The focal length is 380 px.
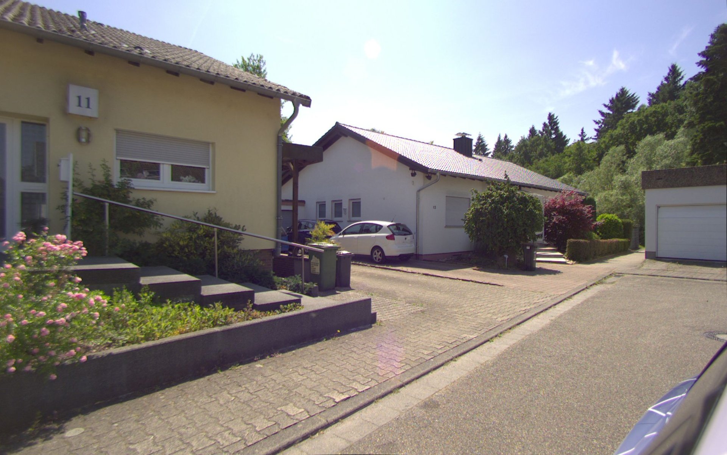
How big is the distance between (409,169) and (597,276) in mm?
7832

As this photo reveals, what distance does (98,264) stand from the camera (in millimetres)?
4325

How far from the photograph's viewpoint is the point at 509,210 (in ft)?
41.8

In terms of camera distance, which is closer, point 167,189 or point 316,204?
point 167,189

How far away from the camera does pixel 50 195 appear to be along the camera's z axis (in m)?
5.85

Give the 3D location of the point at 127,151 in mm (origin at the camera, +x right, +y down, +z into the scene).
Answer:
(-4086, -1223, 6643)

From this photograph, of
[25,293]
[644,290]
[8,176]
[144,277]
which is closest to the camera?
[25,293]

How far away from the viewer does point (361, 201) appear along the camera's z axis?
18.4 metres

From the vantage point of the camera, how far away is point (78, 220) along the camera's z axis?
561 centimetres

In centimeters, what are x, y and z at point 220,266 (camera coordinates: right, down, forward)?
(-246, 74, 671)

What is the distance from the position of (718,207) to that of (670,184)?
1684 mm

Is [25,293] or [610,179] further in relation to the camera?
[610,179]

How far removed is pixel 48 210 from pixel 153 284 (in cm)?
322

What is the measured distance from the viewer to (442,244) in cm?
1631

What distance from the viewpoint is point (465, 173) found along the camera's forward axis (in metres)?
15.9

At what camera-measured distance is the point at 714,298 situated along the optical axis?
800 cm

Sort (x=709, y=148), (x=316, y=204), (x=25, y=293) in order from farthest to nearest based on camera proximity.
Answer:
(x=709, y=148) → (x=316, y=204) → (x=25, y=293)

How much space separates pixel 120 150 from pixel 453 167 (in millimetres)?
12721

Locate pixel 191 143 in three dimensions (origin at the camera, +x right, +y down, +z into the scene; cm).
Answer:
(-327, -150, 737)

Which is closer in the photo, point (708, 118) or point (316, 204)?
point (316, 204)

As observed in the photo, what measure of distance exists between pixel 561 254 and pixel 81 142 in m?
16.9

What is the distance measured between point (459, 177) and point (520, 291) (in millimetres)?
9127

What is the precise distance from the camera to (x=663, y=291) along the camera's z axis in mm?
9019
